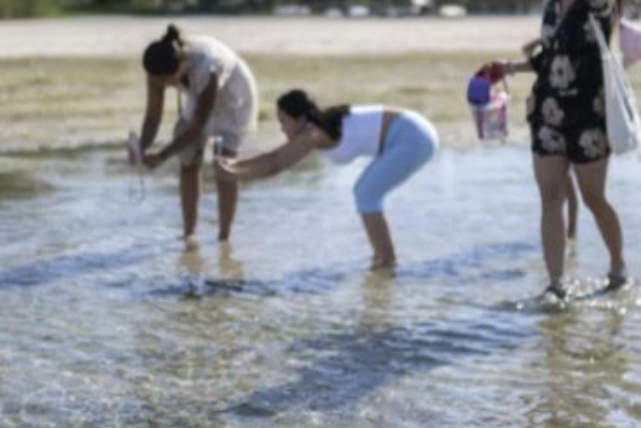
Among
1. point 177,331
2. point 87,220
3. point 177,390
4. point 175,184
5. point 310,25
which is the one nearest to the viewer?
point 177,390

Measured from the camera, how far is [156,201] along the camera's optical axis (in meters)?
13.8

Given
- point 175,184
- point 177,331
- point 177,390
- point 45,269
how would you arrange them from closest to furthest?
1. point 177,390
2. point 177,331
3. point 45,269
4. point 175,184

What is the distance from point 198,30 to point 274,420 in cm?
5057

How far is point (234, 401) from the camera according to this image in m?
7.03

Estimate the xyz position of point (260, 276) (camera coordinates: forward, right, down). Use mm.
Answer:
(10165, -406, 422)

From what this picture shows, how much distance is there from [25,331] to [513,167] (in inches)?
343

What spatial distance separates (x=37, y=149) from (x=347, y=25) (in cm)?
3506

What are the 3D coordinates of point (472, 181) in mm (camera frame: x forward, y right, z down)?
(15141, 1524, -334)

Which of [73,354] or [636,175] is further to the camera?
[636,175]

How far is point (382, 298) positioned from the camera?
9.41 m

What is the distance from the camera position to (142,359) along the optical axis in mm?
7852

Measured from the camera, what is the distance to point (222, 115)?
11265mm

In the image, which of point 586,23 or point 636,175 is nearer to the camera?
point 586,23

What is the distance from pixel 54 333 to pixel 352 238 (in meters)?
3.86

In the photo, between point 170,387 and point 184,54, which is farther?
point 184,54

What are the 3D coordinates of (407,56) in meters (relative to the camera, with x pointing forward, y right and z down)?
(33.10, 1.93, -3.49)

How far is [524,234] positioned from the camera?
11902mm

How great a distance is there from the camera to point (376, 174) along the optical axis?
1042cm

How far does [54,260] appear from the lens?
35.1 ft

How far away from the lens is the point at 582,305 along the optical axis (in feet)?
30.1

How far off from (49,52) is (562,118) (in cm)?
2540

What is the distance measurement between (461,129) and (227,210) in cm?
847
